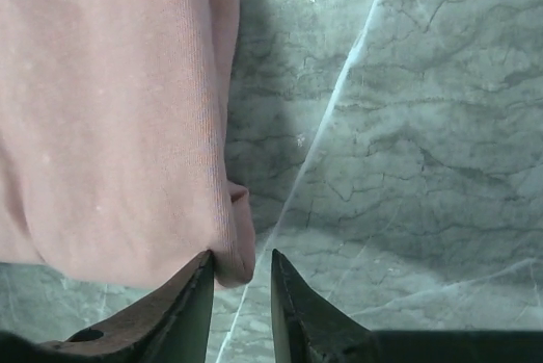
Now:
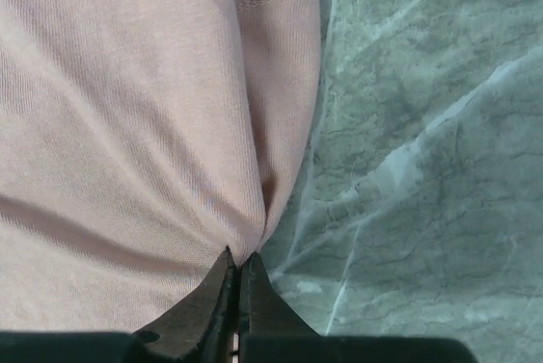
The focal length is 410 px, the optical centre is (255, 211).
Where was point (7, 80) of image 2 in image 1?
out of view
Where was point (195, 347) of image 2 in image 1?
on the gripper
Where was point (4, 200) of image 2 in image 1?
out of view
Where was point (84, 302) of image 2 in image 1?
out of view
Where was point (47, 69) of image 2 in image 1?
out of view
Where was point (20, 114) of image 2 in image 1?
out of view
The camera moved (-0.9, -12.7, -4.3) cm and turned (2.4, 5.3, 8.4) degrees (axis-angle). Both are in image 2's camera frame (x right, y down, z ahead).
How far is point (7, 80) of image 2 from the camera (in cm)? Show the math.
In image 1: out of view, so can't triangulate
Estimated depth ≈ 13.7 cm
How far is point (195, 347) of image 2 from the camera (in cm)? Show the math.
In image 1: it moves with the camera, so can't triangulate
Estimated depth ≈ 6.6 cm
